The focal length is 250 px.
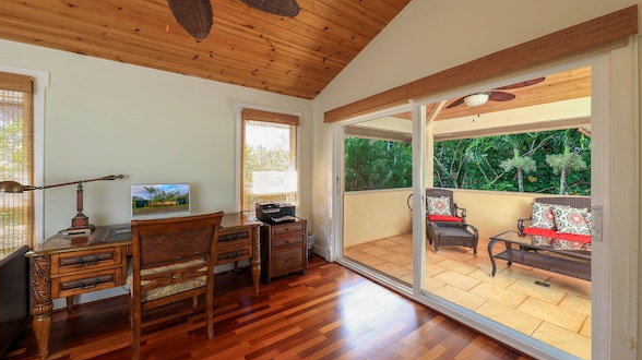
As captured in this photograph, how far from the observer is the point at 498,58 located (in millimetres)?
1793

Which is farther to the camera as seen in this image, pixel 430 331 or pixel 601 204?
pixel 430 331

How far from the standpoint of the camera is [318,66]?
310 centimetres

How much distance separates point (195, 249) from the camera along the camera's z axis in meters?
1.73

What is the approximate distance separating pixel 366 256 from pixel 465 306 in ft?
5.01

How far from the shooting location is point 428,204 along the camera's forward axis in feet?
14.0

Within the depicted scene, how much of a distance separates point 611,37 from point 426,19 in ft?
4.41

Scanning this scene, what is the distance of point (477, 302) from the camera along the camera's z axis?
2.35 m

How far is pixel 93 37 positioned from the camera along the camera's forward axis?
2201mm

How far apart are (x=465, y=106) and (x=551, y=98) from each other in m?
1.01

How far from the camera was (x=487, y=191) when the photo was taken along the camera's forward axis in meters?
4.47

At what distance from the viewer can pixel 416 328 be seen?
1.97 meters

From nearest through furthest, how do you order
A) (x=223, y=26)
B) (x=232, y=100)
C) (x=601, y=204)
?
1. (x=601, y=204)
2. (x=223, y=26)
3. (x=232, y=100)

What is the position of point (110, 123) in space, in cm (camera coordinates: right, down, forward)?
(-201, -53, 245)

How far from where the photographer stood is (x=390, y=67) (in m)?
2.65

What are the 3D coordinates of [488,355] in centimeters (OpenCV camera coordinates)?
(115, 120, 169)

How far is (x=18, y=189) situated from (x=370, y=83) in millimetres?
3128

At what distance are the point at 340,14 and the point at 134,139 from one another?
2.37 metres

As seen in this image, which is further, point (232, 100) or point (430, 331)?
point (232, 100)

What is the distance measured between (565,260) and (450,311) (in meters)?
1.59

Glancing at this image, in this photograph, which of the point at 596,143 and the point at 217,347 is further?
the point at 217,347

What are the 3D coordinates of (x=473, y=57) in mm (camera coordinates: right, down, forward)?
(1176, -944, 1961)

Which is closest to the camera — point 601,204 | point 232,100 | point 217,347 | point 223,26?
point 601,204
